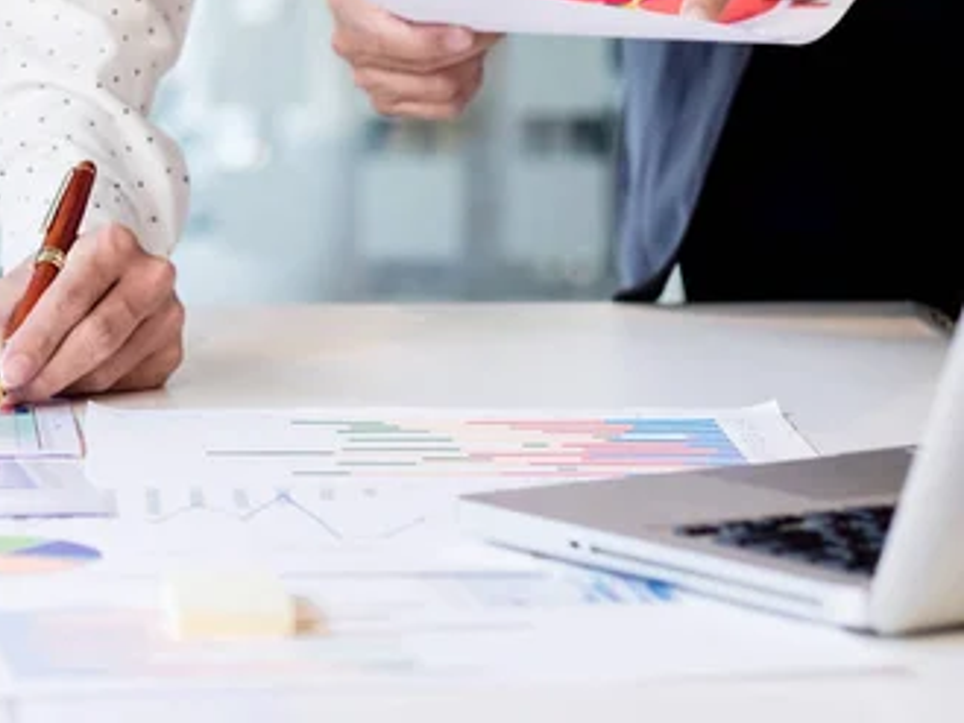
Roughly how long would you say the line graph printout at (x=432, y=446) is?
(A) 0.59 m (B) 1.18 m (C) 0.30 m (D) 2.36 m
(C) 0.30 m
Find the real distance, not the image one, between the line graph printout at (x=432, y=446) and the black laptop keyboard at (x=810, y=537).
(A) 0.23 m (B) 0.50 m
(A) 0.23 m
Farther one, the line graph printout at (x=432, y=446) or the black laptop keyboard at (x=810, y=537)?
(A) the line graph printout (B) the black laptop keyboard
(A) the line graph printout
